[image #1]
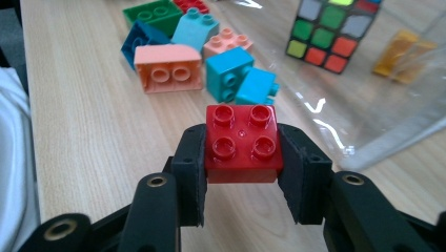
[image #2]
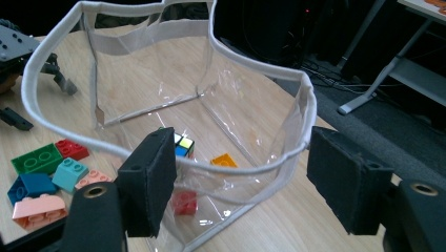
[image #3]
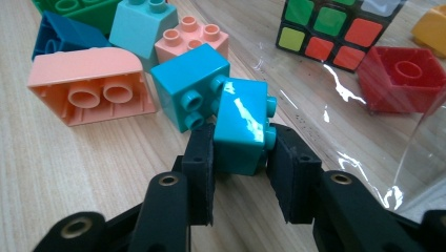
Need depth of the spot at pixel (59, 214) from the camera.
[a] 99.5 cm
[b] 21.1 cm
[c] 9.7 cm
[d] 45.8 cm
c

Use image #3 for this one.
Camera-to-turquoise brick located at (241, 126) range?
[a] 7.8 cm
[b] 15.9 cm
a

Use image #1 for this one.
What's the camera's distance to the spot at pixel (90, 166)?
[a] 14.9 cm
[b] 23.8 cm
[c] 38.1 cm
a

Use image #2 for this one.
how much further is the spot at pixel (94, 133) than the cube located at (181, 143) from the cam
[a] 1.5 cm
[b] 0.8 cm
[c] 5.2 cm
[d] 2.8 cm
c

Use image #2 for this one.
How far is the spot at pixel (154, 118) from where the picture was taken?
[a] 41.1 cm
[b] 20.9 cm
a

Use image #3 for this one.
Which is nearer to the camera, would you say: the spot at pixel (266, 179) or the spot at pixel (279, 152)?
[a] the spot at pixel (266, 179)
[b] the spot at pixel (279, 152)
b

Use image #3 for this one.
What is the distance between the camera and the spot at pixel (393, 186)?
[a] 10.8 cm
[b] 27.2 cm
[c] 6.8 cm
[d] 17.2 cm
a

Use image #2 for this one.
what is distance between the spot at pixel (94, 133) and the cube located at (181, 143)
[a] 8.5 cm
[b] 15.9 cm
b

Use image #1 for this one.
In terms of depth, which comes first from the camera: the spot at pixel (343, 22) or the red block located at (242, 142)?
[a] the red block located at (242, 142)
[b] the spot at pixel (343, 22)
a

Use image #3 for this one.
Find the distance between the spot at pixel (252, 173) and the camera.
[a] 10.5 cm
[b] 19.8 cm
a

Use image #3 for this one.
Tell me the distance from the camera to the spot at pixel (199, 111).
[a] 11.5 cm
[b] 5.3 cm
a

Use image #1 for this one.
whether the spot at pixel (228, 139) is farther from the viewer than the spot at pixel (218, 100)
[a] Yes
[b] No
b

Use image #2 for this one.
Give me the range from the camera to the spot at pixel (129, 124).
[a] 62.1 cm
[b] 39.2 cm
b

